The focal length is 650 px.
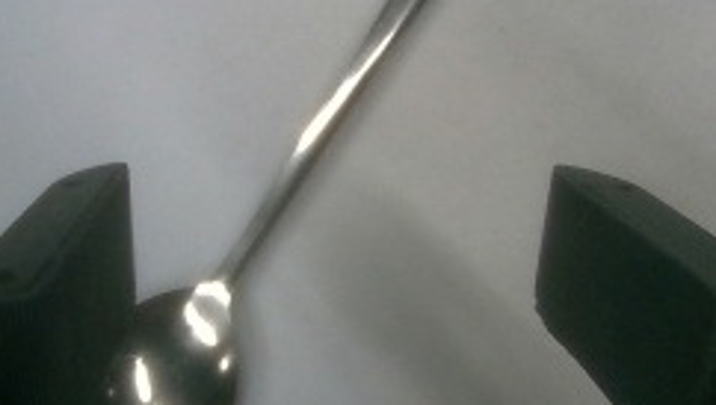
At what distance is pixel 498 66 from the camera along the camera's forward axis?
0.504 ft

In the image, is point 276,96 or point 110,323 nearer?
point 110,323

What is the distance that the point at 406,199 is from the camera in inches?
5.87

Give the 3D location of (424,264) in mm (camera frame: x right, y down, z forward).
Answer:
(14, 13, 146)

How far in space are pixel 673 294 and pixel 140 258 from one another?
0.369ft

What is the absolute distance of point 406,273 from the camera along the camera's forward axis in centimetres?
14.6

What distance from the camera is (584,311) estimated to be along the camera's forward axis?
9.5cm

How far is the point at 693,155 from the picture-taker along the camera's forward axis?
0.486ft

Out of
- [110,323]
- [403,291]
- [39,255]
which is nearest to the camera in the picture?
[39,255]

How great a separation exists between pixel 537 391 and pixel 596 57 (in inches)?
2.97

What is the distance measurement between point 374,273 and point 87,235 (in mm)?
79

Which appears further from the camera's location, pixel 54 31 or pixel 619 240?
pixel 54 31

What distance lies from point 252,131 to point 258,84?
0.012 m

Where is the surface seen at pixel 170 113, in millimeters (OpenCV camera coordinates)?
(-47, -22, 155)

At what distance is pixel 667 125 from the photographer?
0.150m

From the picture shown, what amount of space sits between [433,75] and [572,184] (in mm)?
66

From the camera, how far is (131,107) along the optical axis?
0.156 metres

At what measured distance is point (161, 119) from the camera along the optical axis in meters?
0.155

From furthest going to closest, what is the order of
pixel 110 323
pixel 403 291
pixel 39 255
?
pixel 403 291 → pixel 110 323 → pixel 39 255

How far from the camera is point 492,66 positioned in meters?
0.154

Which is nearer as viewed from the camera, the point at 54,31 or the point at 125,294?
the point at 125,294

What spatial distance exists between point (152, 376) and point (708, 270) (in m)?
0.111

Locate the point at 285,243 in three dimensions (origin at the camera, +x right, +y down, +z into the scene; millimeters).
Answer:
(-17, 9, 148)
